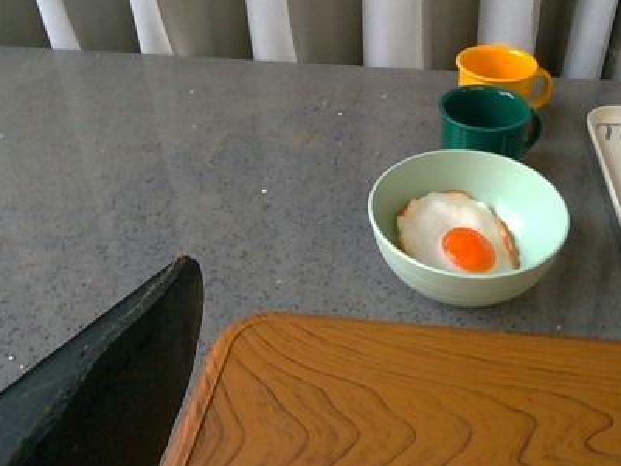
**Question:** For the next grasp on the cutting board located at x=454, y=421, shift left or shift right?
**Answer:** right

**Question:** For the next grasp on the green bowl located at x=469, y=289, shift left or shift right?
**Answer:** right

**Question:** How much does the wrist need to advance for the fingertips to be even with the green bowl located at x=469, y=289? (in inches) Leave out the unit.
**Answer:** 8

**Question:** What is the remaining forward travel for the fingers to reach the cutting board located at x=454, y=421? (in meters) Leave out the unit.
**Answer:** 0.13

